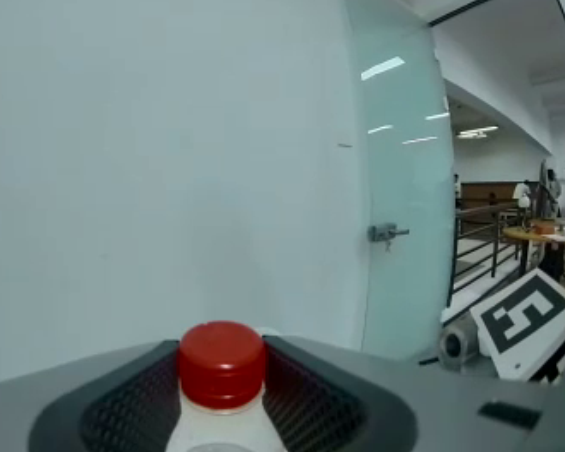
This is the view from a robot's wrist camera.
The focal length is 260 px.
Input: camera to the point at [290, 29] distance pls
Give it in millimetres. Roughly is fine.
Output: Around 1019 mm.
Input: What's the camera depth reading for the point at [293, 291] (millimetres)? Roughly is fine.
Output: Around 1138 mm.
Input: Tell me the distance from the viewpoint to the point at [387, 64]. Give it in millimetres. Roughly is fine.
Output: Around 1323 mm.
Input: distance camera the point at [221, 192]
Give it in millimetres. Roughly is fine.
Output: Around 929 mm.
